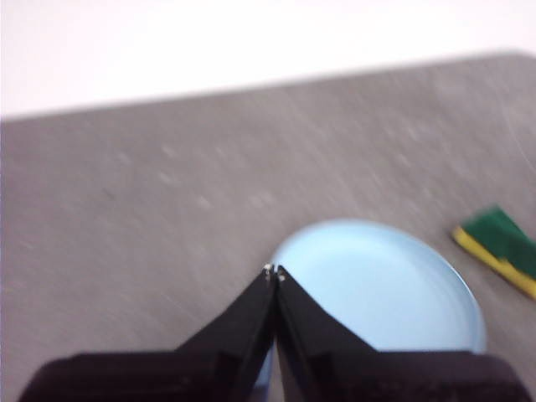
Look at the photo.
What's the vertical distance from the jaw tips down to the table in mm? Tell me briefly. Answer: The fingertips are 225 millimetres off the table.
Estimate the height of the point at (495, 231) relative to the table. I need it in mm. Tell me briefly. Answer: Measured up from the table, the point at (495, 231) is at 39 millimetres.
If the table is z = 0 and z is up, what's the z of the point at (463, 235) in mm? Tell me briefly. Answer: Measured up from the table, the point at (463, 235) is at 25 millimetres.
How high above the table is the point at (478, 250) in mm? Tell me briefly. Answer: The point at (478, 250) is 20 millimetres above the table.
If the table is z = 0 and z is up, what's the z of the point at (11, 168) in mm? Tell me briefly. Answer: The point at (11, 168) is 0 millimetres above the table.
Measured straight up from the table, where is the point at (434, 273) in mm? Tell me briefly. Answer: The point at (434, 273) is 15 millimetres above the table.
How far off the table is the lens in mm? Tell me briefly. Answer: The camera is 330 millimetres above the table.
